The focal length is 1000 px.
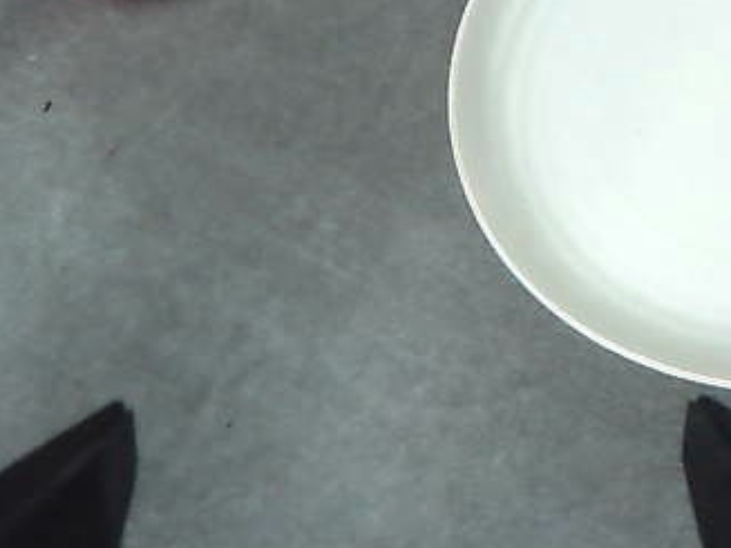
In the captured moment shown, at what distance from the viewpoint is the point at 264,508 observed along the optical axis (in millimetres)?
344

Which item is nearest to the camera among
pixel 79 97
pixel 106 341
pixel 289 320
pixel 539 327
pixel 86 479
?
pixel 86 479

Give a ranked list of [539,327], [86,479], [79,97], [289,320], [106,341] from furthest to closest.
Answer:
[79,97]
[106,341]
[289,320]
[539,327]
[86,479]

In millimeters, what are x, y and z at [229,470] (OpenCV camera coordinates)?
(-46, 66, 352)

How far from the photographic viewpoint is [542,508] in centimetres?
31.2

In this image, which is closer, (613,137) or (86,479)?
(86,479)

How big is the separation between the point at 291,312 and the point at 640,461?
0.129m

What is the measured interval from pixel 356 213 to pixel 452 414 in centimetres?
8.1

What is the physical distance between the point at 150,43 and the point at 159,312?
118 mm

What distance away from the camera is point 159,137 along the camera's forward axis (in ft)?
1.321

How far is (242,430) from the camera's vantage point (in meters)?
0.355

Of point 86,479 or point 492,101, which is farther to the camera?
point 492,101

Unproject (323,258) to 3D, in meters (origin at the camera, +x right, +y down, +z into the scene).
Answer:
(-0.015, -0.006, 0.362)

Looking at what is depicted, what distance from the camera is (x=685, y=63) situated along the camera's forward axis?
0.330 meters

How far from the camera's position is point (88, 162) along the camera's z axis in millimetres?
412

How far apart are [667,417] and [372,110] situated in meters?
0.152

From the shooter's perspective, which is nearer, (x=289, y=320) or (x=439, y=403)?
(x=439, y=403)

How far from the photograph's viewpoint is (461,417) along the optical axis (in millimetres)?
328

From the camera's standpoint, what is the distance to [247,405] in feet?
1.170

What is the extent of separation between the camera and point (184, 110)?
0.402 metres

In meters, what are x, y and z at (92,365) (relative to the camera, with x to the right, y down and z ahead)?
(-0.101, 0.034, 0.384)

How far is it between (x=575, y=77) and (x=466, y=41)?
40mm

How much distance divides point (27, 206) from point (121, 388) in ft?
0.306
